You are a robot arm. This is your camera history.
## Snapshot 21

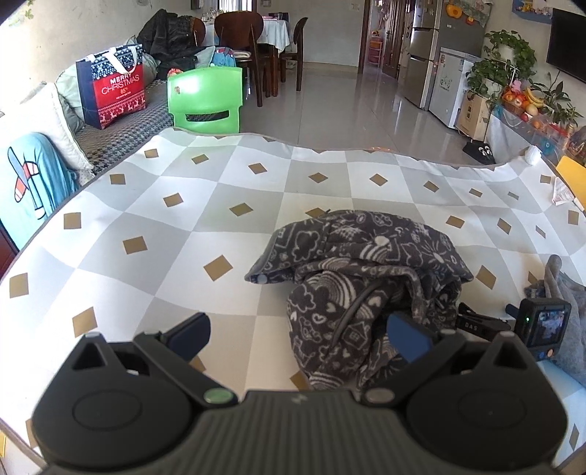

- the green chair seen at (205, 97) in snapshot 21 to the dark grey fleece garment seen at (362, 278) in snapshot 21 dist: 871 mm
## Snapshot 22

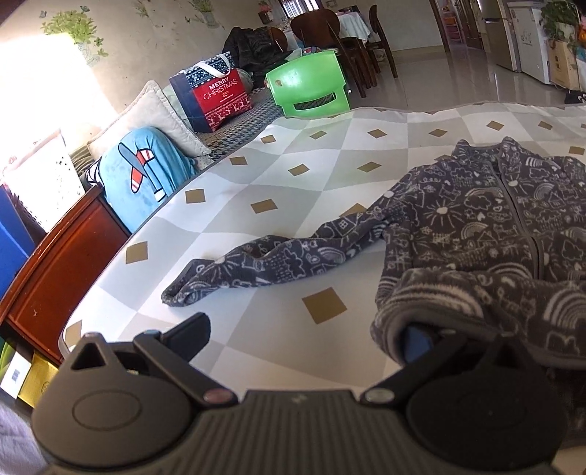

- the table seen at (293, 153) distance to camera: 728 mm
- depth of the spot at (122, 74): 995 mm
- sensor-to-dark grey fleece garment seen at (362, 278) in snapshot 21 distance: 310 mm
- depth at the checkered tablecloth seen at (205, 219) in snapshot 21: 577 mm
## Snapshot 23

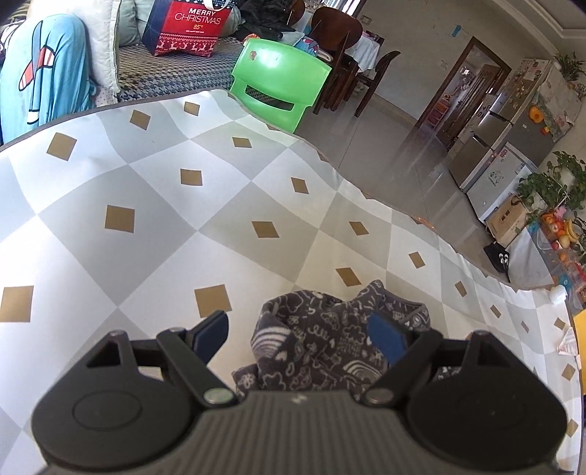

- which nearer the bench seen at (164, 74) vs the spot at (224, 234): the spot at (224, 234)
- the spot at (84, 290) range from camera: 232 mm
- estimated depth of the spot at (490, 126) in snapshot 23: 2109 mm
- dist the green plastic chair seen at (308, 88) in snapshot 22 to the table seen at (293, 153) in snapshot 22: 381 mm
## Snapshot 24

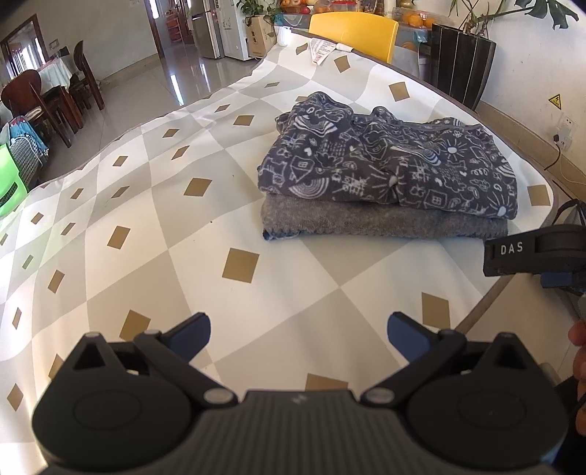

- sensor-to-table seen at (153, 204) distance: 434 mm
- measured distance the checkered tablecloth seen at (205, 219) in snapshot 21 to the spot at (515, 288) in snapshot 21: 693 mm
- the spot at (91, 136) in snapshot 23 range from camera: 323 mm
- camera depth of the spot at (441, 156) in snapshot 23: 3118 mm
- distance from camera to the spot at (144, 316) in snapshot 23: 274 mm
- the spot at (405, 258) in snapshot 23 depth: 631 mm
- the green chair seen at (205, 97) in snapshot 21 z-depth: 816 mm
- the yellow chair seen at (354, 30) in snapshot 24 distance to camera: 566 mm
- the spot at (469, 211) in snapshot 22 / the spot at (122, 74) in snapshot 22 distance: 1618 mm
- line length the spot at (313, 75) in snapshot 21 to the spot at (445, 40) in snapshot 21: 1895 mm
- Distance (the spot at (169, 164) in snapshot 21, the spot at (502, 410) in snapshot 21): 844 mm
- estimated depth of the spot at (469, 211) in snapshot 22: 322 mm
